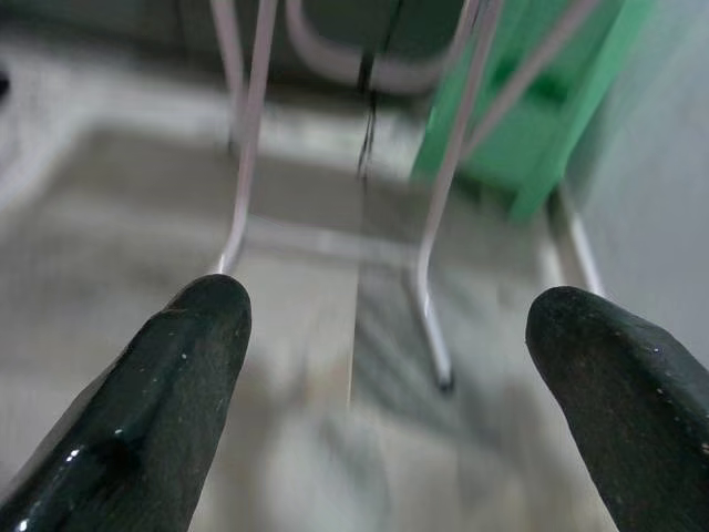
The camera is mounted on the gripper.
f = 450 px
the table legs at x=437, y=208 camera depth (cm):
79.3
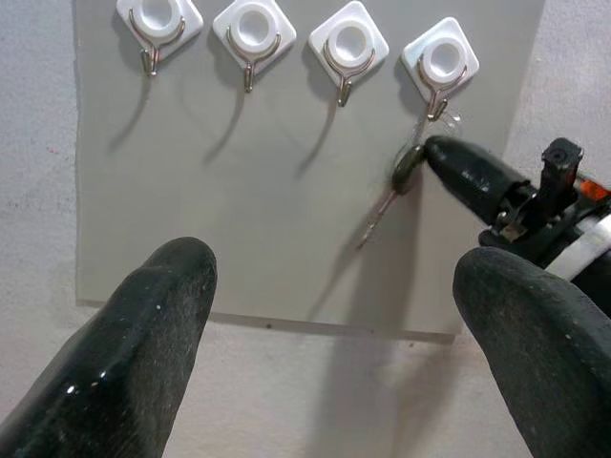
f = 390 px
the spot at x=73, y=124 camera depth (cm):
25.8
